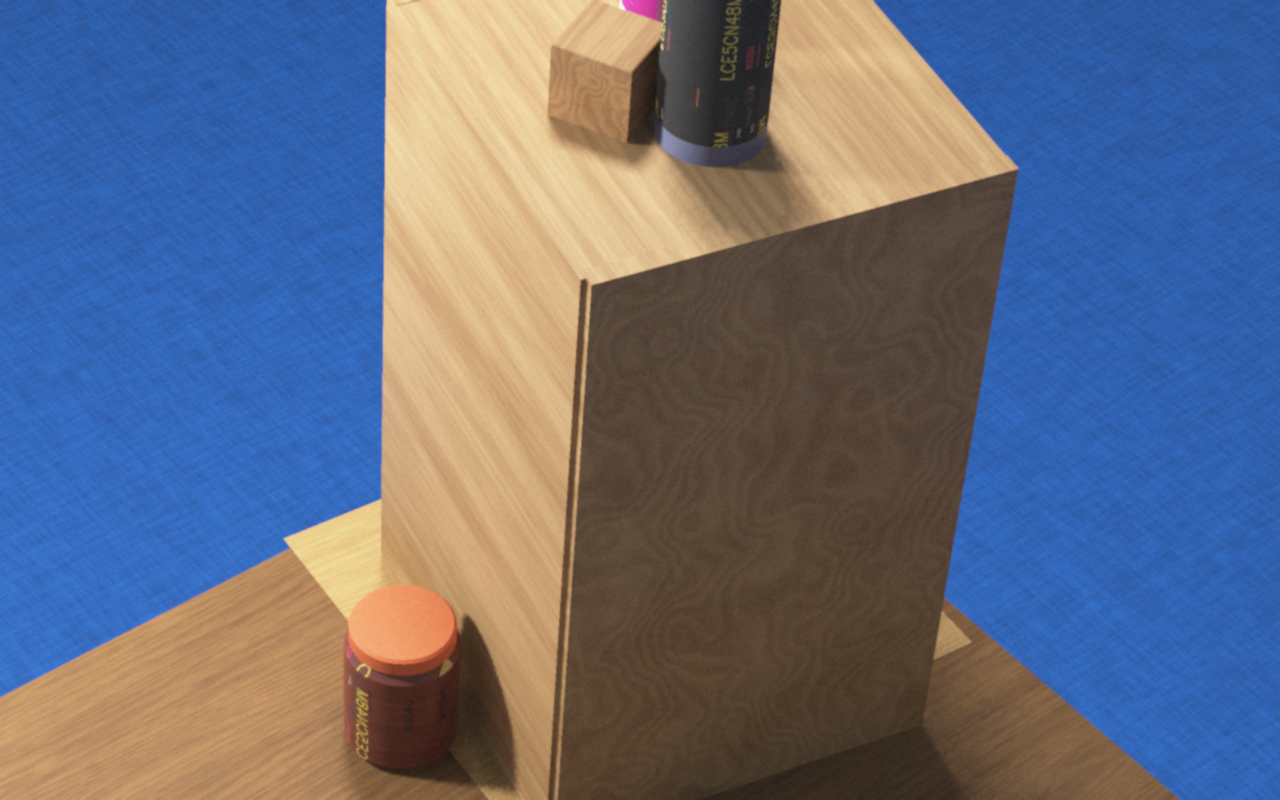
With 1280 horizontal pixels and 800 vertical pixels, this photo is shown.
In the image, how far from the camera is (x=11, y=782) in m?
2.27

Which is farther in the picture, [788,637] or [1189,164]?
[1189,164]

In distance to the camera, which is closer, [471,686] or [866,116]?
[866,116]

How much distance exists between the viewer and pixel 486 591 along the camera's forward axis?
7.336ft

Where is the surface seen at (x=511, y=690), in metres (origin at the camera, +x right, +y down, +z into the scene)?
(-0.084, 0.191, 2.243)

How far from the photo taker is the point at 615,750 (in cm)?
221.9

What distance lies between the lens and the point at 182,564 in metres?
3.63

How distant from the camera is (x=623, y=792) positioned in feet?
7.39

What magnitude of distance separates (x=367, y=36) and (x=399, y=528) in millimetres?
2027

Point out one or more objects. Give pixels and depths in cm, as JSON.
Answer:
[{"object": "jar", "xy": [401, 677], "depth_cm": 223.8}]

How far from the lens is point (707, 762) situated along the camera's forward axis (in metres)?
2.27

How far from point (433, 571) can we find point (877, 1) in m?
2.25

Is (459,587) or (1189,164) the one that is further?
(1189,164)

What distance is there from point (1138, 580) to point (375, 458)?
844 mm

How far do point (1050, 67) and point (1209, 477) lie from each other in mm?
751

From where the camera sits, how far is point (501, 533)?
2.18 metres

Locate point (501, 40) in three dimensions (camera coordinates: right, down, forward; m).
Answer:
(-0.085, -0.219, 2.084)

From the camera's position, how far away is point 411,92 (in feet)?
6.92
